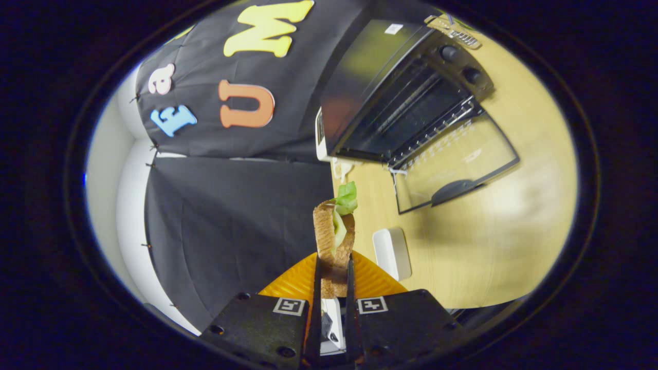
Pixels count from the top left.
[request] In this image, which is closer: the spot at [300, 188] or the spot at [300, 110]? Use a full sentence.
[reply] Between the spot at [300, 188] and the spot at [300, 110], the lens is nearest to the spot at [300, 110].
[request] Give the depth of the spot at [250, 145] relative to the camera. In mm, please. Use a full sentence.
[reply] Relative to the camera, the spot at [250, 145] sits at a depth of 851 mm.
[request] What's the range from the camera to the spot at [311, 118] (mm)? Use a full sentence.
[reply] The spot at [311, 118] has a depth from the camera of 739 mm.
